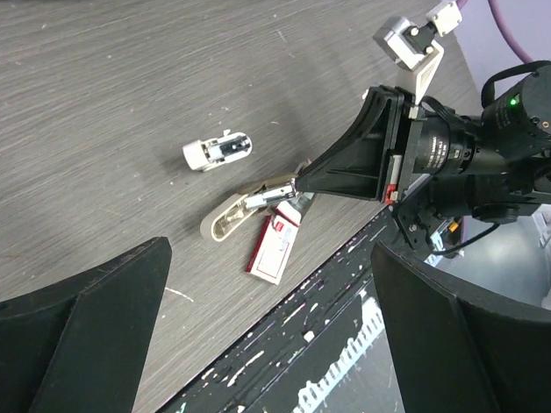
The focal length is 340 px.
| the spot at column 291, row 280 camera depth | 398 mm |
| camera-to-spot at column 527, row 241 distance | 686 mm |
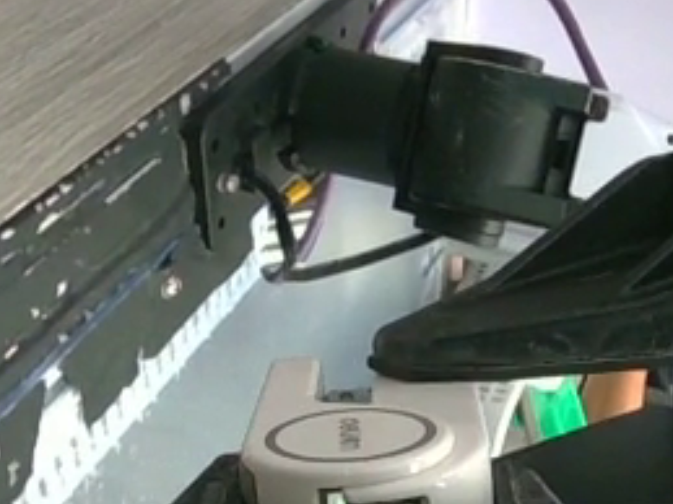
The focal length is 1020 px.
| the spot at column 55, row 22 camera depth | 354 mm |
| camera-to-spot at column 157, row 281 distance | 448 mm |
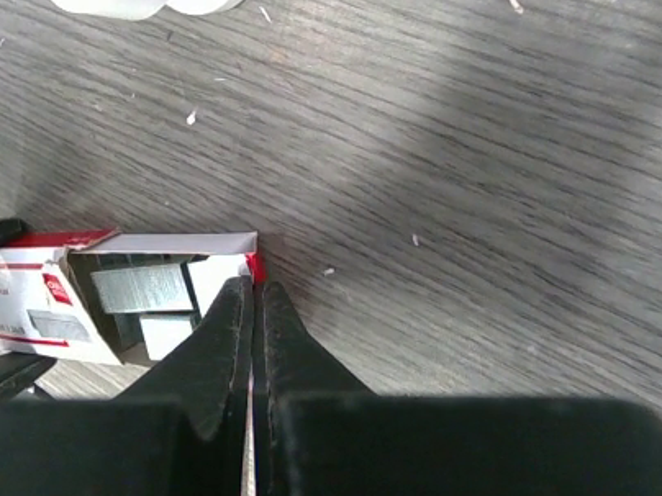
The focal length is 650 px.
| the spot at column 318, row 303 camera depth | 156 mm |
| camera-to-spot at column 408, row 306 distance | 145 mm |
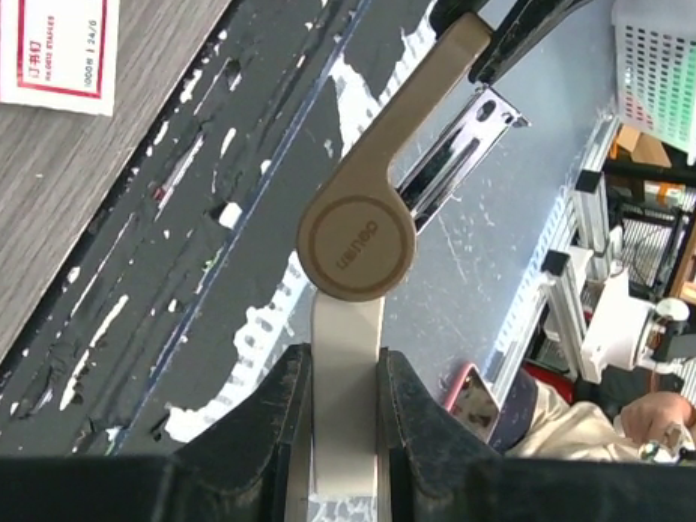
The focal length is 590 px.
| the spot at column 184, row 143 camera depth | 243 mm |
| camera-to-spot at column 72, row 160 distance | 207 mm |
